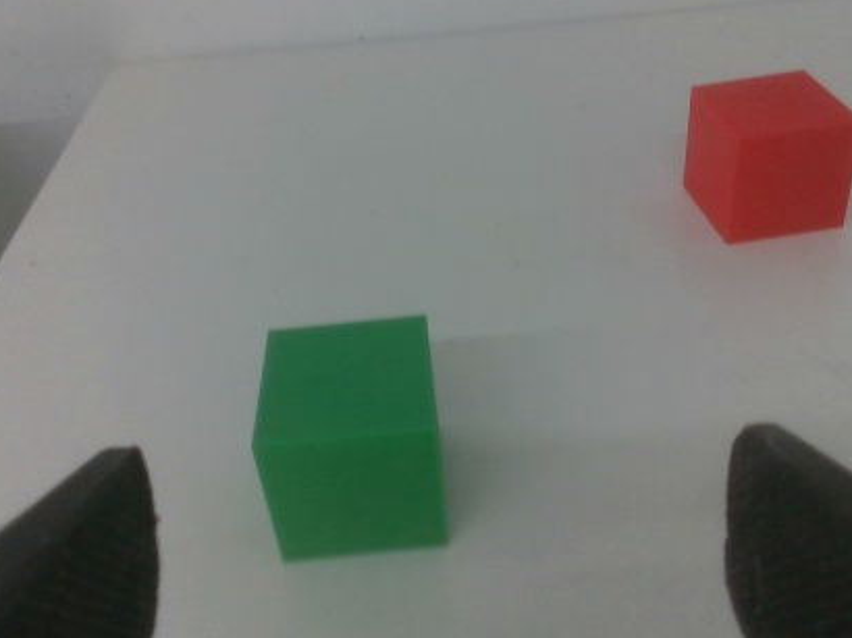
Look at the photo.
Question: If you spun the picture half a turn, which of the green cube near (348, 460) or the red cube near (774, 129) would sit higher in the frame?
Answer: the green cube

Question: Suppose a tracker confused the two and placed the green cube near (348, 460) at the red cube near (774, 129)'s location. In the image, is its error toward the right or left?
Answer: right

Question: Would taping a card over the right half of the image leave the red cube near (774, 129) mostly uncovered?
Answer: no

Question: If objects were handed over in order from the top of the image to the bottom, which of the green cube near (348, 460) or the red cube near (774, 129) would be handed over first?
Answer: the red cube

